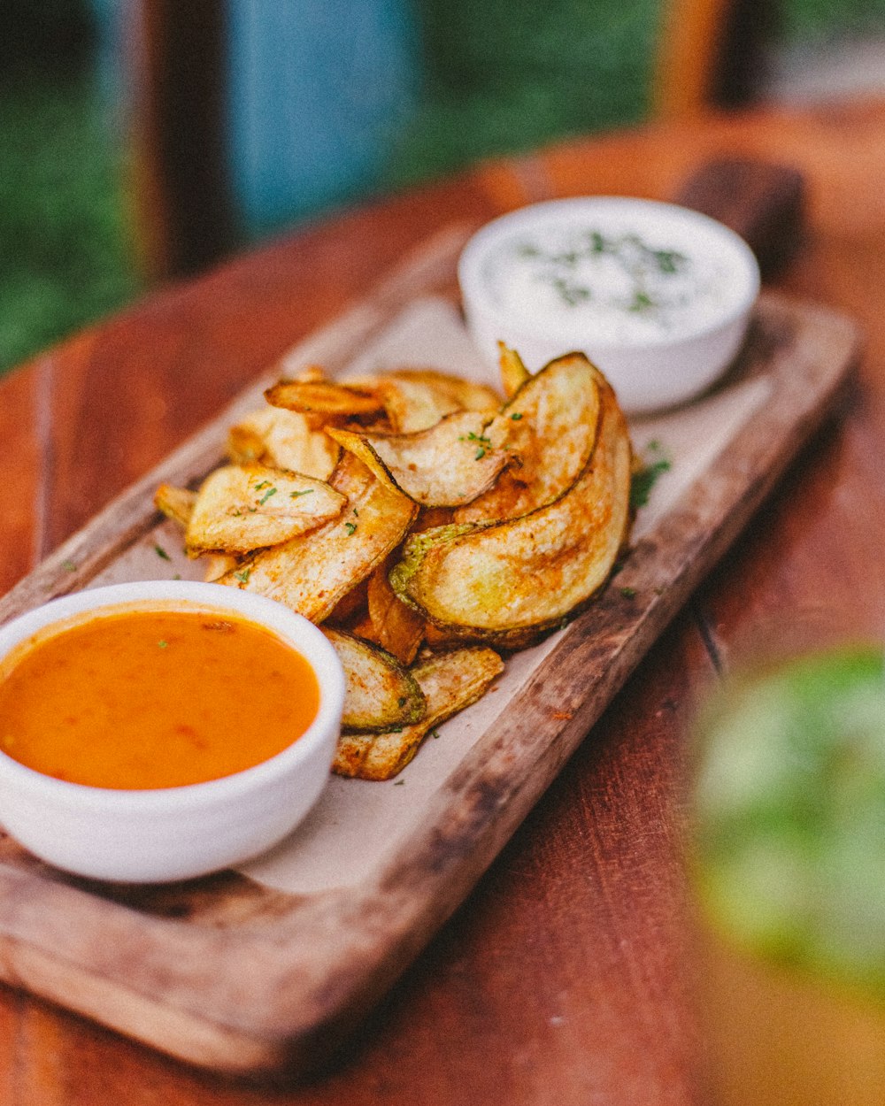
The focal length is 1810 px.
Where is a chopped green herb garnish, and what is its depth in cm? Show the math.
Pixel: (649, 473)
Opposite edges: (633, 507), (662, 446)
Size in the image = √((662 − 633)² + (507 − 446)²) = 68 px
Actual size ≈ 1.9 cm
Distance = focal length × actual size ÷ size in the image = 1810 × 1.9 ÷ 68 = 50.6 cm
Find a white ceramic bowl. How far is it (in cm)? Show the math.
Pixel: (613, 293)
Opposite edges: (458, 269), (748, 313)
Size in the image = √((748 − 458)² + (313 − 269)²) = 293 px
Actual size ≈ 8.8 cm
Distance = focal length × actual size ÷ size in the image = 1810 × 8.8 ÷ 293 = 54.4 cm
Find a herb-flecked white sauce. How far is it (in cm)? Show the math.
Pixel: (611, 280)
Opposite edges: (486, 269), (738, 291)
Size in the image = √((738 − 486)² + (291 − 269)²) = 253 px
Actual size ≈ 7.7 cm
Distance = focal length × actual size ÷ size in the image = 1810 × 7.7 ÷ 253 = 55.1 cm
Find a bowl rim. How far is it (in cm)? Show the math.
Pixel: (578, 330)
Opposite edges: (458, 265), (759, 279)
Size in the image = √((759 − 458)² + (279 − 265)²) = 301 px
Actual size ≈ 9.2 cm
Distance = focal length × actual size ÷ size in the image = 1810 × 9.2 ÷ 301 = 55.3 cm
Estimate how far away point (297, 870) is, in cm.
39.0
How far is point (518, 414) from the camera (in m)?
0.453
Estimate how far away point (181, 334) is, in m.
0.585
